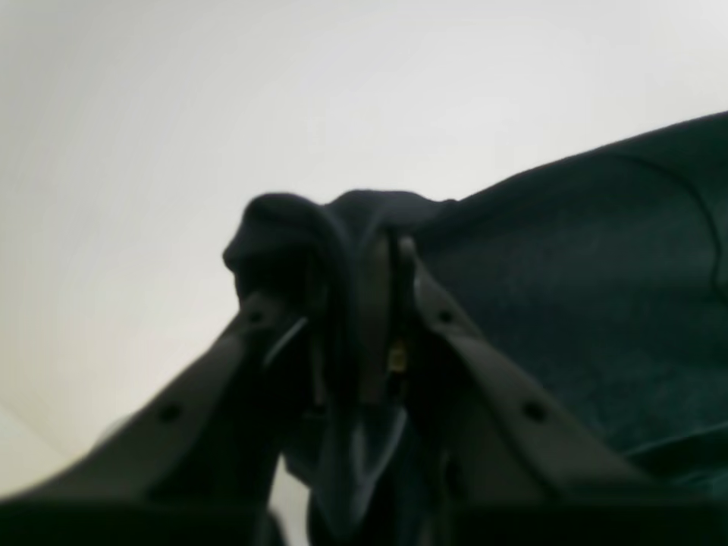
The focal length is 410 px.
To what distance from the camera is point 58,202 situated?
44.1 centimetres

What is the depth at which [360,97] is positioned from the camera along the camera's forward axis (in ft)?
1.407

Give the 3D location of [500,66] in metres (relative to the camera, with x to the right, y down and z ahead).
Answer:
(0.141, -0.215, 0.432)

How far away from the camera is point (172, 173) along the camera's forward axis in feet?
1.459

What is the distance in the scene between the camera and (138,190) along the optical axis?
449 mm

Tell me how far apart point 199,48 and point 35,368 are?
1.640 ft

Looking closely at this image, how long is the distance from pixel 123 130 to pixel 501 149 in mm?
403

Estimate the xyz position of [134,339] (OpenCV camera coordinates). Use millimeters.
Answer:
(-322, 93, 569)

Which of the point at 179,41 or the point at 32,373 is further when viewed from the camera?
the point at 32,373

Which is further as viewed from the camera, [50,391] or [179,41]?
[50,391]

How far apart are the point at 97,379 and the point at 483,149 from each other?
2.018ft

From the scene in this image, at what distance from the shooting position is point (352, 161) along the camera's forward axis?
45.9cm

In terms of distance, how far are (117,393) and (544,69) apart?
713mm

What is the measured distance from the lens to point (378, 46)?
1.337 ft

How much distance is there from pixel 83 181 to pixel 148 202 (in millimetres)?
65

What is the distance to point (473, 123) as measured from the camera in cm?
45.2

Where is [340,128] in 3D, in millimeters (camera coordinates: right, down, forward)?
(-25, -154, 440)

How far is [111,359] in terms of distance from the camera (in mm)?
577

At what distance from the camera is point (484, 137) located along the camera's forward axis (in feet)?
1.503

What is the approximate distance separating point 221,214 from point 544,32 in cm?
39.5
